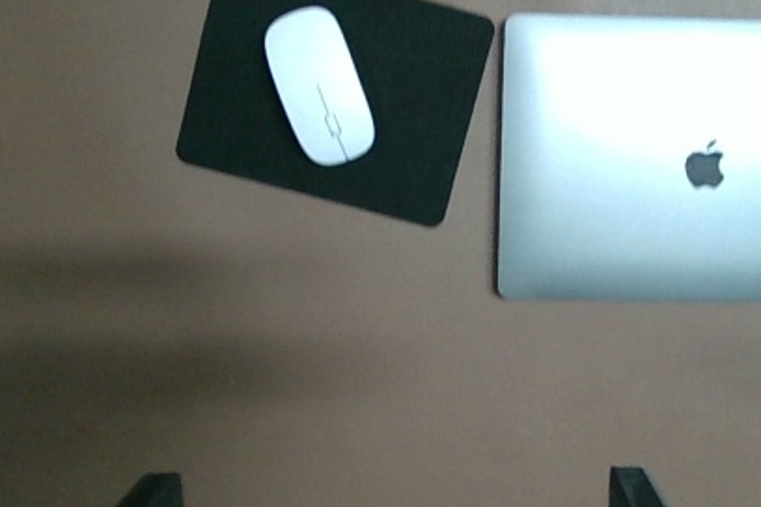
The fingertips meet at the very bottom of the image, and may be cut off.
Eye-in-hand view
Input: How far forward of the tool tip is the closed laptop at (704, 161), along the tool axis?
[A] 7.5 inches
[B] 30.3 inches
[C] 15.0 inches
Output: [C]
Input: Along the tool's up/down axis, how far is the closed laptop at (704, 161) from the gripper's pointing line?
[A] 2.7 inches up
[B] 2.7 inches down
Output: [A]
Input: Is the closed laptop at (704, 161) positioned to the left or right of the gripper in this frame?
[A] right
[B] left
Output: [A]
